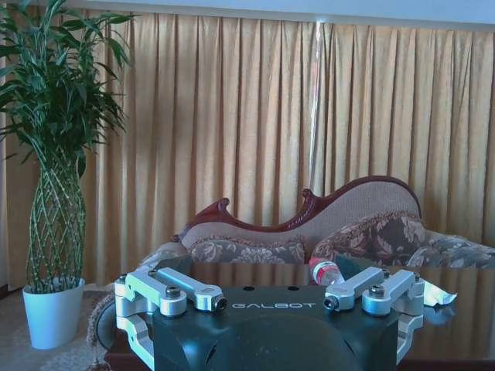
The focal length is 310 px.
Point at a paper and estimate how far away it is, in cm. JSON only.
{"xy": [438, 294], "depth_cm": 62.5}
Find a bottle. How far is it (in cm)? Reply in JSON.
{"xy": [326, 271], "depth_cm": 67.6}
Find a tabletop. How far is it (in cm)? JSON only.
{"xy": [464, 317], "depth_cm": 58.0}
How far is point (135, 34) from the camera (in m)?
2.482
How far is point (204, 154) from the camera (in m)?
2.575
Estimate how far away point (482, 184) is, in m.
2.685
